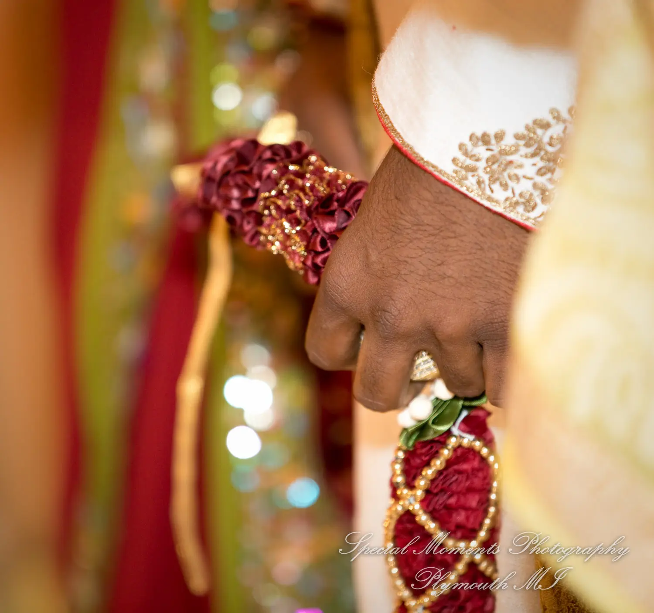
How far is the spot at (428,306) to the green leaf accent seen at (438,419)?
0.07 m
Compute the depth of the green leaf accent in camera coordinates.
0.41 m
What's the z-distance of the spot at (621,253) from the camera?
0.29 m
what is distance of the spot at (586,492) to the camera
0.29 m
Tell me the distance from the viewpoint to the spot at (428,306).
0.36 m
